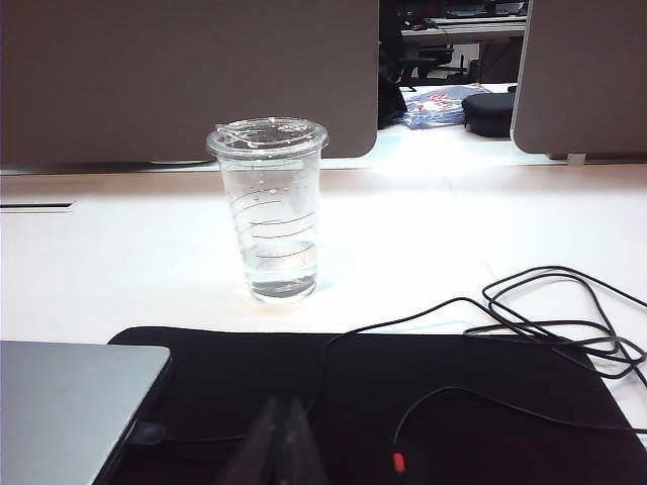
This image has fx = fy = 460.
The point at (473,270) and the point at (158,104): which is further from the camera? The point at (158,104) is farther.
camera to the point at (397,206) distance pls I'd estimate 603 millimeters.
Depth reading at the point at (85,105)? Close to 703 millimeters.
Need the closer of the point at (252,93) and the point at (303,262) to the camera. The nearer one is the point at (303,262).
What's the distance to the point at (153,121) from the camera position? That's 714 millimeters.
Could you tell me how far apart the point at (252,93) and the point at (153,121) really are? I'd say 164 millimeters.
